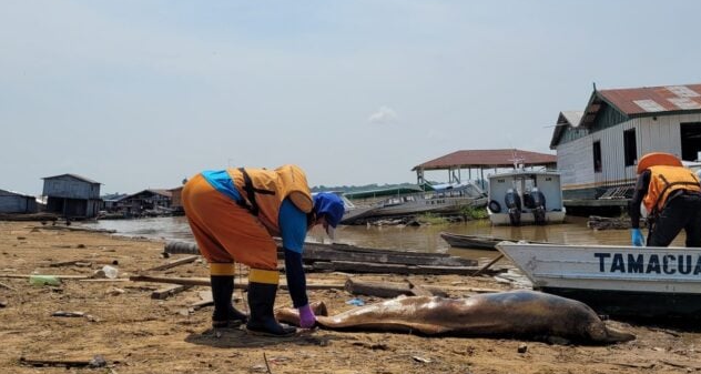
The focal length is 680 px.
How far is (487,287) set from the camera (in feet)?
32.5

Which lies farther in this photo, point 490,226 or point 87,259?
point 490,226

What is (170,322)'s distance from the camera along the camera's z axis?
6.55 m

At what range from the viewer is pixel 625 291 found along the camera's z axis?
27.5 feet

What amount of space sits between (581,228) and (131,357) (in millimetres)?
25763

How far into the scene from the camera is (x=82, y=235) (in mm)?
27100

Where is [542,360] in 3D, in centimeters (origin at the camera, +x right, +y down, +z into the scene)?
(154, 138, 560)

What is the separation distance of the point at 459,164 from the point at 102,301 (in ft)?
129

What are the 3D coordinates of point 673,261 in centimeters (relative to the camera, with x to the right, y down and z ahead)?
(376, 86, 817)

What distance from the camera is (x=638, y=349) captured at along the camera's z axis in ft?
21.6

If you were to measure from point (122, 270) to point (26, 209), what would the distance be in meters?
50.3

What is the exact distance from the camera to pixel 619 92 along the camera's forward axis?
32346mm

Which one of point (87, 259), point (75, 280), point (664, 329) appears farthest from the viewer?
point (87, 259)

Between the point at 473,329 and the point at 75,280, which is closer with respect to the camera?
the point at 473,329

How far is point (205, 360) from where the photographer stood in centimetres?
488

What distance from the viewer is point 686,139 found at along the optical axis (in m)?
32.2

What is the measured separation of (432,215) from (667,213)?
28.1 metres

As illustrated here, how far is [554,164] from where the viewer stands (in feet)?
177

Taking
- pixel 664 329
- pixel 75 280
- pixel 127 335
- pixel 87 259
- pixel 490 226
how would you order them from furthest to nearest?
1. pixel 490 226
2. pixel 87 259
3. pixel 75 280
4. pixel 664 329
5. pixel 127 335

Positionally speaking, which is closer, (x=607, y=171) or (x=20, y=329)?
(x=20, y=329)

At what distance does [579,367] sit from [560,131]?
37.4 meters

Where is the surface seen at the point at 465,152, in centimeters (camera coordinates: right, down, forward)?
(812, -245, 4882)

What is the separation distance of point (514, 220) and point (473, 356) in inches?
978
